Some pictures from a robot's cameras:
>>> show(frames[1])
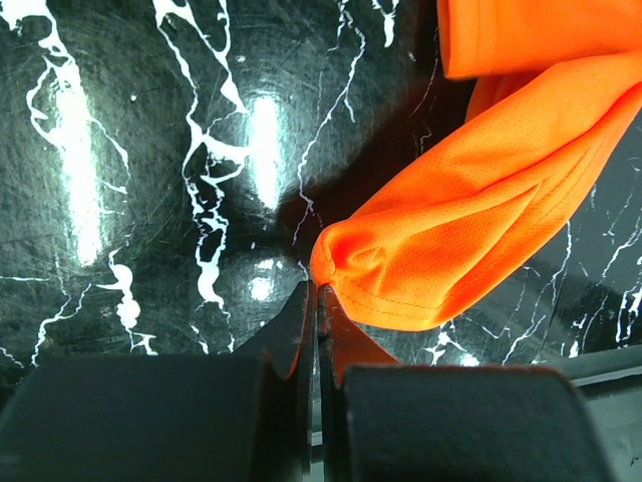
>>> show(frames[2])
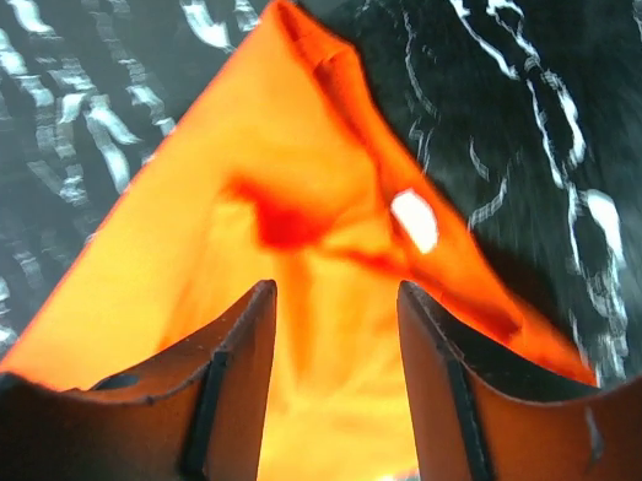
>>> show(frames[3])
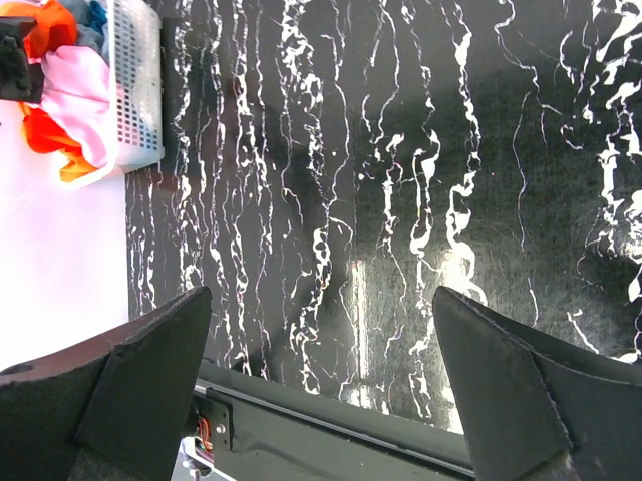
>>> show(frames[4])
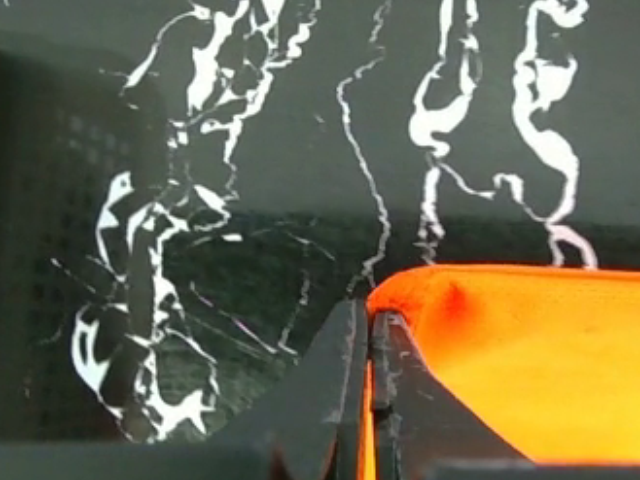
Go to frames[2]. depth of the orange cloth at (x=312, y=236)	9.1 inches
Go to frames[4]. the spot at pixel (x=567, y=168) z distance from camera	11.0 inches
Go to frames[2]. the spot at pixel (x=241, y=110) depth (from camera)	8.9 inches
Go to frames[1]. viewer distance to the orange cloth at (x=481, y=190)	5.5 inches
